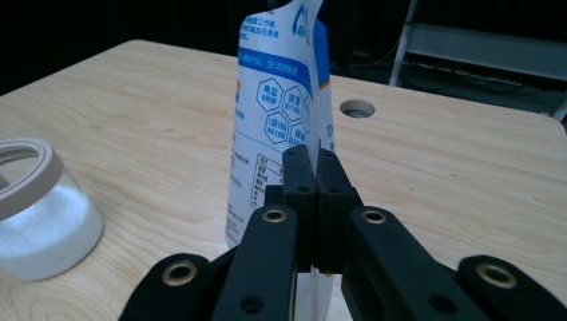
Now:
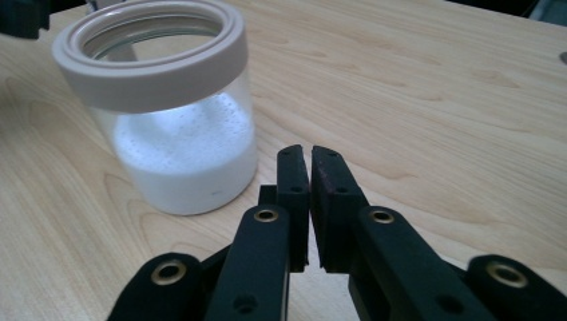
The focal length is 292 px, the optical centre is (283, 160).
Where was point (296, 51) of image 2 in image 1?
[153, 130]
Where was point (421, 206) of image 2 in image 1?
[209, 238]
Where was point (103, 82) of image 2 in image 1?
out of view
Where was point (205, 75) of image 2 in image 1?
[18, 200]
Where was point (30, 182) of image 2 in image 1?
out of view
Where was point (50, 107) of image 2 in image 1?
out of view
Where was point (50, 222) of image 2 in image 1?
out of view
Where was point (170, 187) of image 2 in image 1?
[22, 264]
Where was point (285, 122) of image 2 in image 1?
[131, 193]
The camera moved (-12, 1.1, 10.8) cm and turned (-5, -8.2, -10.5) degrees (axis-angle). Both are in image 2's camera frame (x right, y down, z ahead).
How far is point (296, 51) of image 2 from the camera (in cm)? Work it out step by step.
Same point in image 1: (153, 130)
Lens distortion: small
Without the rotation = (153, 130) rotated by (5, 8.2, 10.5) degrees = (208, 87)
Disparity in x = 208 - 296 = -88 px
Pixels from centre = 208 - 283 = -75 px
Depth = (focal length * move right - pixels from centre * move ahead) / disparity = (292 * (-12) - (-75) * 10.8) / (-88) = (-3504 - (-810)) / (-88) = -2694 / (-88) = 30.6 cm
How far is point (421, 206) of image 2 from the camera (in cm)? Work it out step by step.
Same point in image 1: (209, 238)
Lens distortion: small
Without the rotation = (209, 238) rotated by (5, 8.2, 10.5) degrees = (243, 199)
Disparity in x = 243 - 421 = -178 px
Pixels from centre = 243 - 283 = -40 px
Depth = (focal length * move right - pixels from centre * move ahead) / disparity = (292 * (-12) - (-40) * 10.8) / (-178) = (-3504 - (-432)) / (-178) = -3072 / (-178) = 17.3 cm
